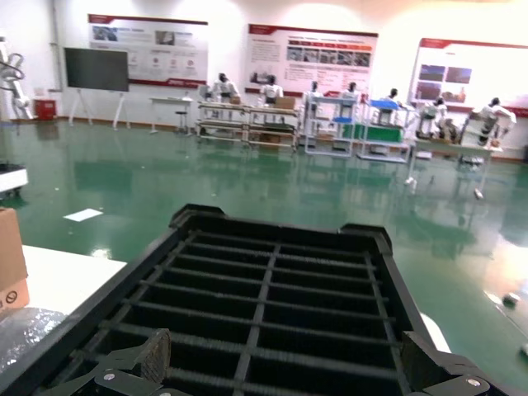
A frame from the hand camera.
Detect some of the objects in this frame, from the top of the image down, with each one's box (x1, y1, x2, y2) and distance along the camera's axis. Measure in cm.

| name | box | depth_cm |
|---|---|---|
| white wall poster | [88, 14, 208, 88] | 621.4 |
| white wall poster | [244, 25, 378, 96] | 602.6 |
| white wall poster | [410, 39, 528, 117] | 552.0 |
| black display screen | [64, 48, 129, 92] | 598.3 |
| cardboard box | [274, 97, 295, 110] | 595.7 |
| metal workbench | [302, 97, 358, 158] | 613.3 |
| red box | [34, 99, 56, 120] | 615.3 |
| metal workbench | [357, 100, 414, 163] | 605.4 |
| metal workbench | [196, 101, 248, 142] | 615.3 |
| metal workbench | [248, 106, 300, 152] | 600.4 |
| black stool | [175, 111, 189, 134] | 648.2 |
| green bin | [354, 125, 403, 143] | 573.1 |
| cardboard box | [259, 134, 281, 149] | 616.8 |
| metal workbench | [405, 139, 502, 200] | 406.7 |
| black plastic crate | [0, 205, 431, 396] | 36.8 |
| cardboard box | [0, 208, 29, 312] | 49.2 |
| clear plastic bag | [0, 308, 66, 375] | 45.9 |

